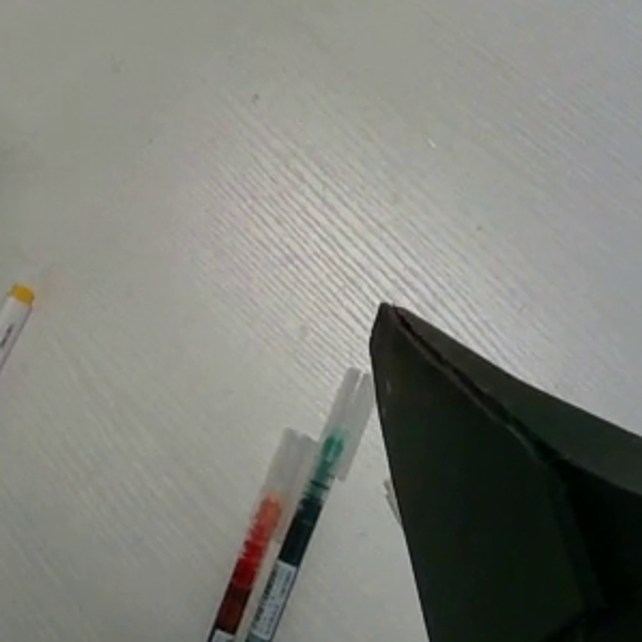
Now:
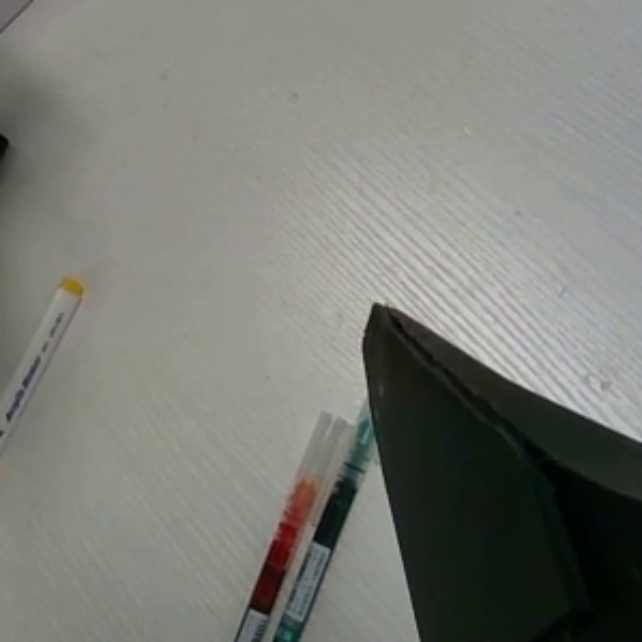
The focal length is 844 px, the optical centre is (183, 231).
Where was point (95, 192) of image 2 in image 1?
[45, 192]
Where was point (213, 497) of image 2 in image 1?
[175, 515]
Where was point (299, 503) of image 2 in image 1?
[264, 521]
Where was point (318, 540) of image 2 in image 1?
[284, 558]
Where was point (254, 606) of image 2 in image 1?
[219, 626]
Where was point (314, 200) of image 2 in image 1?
[276, 208]
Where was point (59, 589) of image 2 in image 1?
[14, 612]
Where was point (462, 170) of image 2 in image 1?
[426, 182]
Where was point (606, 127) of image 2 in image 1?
[565, 143]
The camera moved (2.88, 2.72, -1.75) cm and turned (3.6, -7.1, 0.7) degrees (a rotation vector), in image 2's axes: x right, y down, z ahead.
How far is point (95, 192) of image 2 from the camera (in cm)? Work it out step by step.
Match in image 1: (45, 192)
Lens distortion: small
Corrected for the turn = (45, 192) rotated by (-3.6, 7.1, -0.7) degrees = (151, 246)
Shift in x = 151 - 95 = 56 px
Pixels from centre = 151 - 183 = -32 px
Depth = (focal length * move right - pixels from centre * move ahead) / shift = (844 * 2.88 - (-32) * (-1.75)) / 56 = (2430.72 - 56) / 56 = 2374.72 / 56 = 42.4 cm
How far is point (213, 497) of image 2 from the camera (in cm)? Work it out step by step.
Match in image 1: (175, 515)
Lens distortion: small
Corrected for the turn = (175, 515) rotated by (-3.6, 7.1, -0.7) degrees = (285, 577)
Shift in y = 577 - 497 = 80 px
Pixels from centre = 577 - 231 = 346 px
Depth = (focal length * move down - pixels from centre * move ahead) / shift = (844 * 2.72 - 346 * (-1.75)) / 80 = (2295.68 - (-605.5)) / 80 = 2901.18 / 80 = 36.3 cm
